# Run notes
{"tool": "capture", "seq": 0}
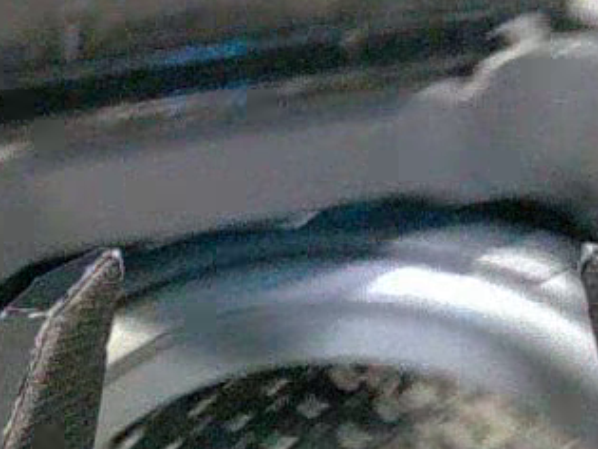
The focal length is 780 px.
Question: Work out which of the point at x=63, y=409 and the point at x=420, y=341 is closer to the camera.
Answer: The point at x=63, y=409 is the nearer one.

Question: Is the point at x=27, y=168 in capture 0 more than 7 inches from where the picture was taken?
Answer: yes

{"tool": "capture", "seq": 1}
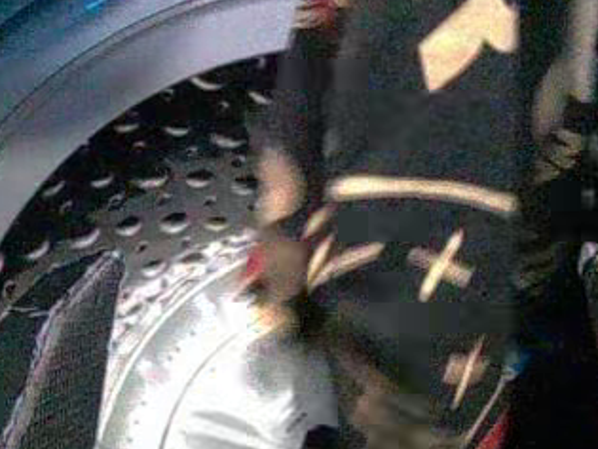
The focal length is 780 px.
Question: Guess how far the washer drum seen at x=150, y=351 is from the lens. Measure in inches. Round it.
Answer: I'd say 26 inches.

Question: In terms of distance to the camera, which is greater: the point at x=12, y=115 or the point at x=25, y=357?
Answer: The point at x=12, y=115 is further away.

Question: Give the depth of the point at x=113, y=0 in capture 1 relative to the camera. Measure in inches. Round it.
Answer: It's about 14 inches away.

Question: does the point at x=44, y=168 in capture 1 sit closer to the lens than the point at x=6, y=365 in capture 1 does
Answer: no

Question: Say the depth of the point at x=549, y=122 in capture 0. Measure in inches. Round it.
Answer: Looks like 17 inches.

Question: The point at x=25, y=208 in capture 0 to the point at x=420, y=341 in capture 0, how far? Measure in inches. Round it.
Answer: Close to 11 inches.

